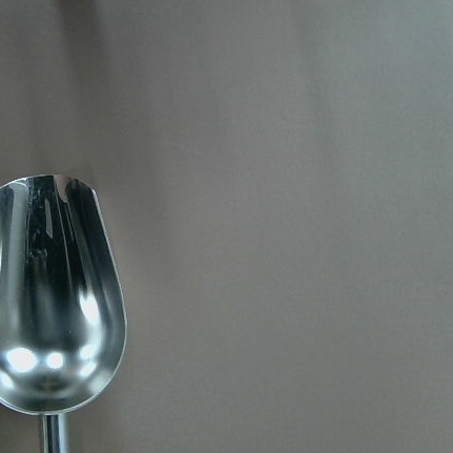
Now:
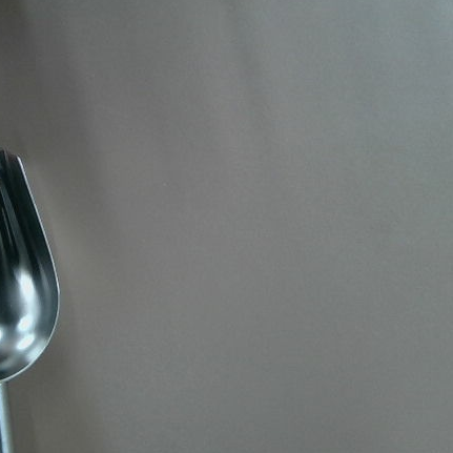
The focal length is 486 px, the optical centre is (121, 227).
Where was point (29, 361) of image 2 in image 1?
[94, 391]
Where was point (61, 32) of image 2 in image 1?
[137, 66]
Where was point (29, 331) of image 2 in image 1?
[92, 359]
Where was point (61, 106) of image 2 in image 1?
[133, 139]
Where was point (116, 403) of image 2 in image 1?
[167, 435]
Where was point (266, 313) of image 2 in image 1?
[324, 356]
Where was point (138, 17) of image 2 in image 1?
[213, 56]
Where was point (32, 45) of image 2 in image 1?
[108, 78]
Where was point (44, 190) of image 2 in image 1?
[110, 220]
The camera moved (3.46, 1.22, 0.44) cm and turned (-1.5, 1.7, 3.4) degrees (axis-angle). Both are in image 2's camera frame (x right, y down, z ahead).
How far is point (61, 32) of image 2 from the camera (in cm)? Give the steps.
In image 1: (137, 66)
Lens distortion: small
With the camera's turn undone = (137, 66) rotated by (1.5, -1.7, -3.4) degrees = (113, 52)
Parallax in x = 113 - 61 = 52 px
Pixels from centre = 113 - 121 = -8 px
Depth = (focal length * move right - pixels from centre * move ahead) / parallax = (486 * 3.46 - (-8) * 0.44) / 52 = (1681.56 - (-3.52)) / 52 = 1685.08 / 52 = 32.4 cm
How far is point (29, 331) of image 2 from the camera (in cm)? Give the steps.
In image 1: (92, 359)
Lens distortion: small
With the camera's turn undone = (92, 359) rotated by (1.5, -1.7, -3.4) degrees = (85, 348)
Parallax in x = 85 - 29 = 56 px
Pixels from centre = 85 - 121 = -36 px
Depth = (focal length * move right - pixels from centre * move ahead) / parallax = (486 * 3.46 - (-36) * 0.44) / 56 = (1681.56 - (-15.84)) / 56 = 1697.4 / 56 = 30.3 cm
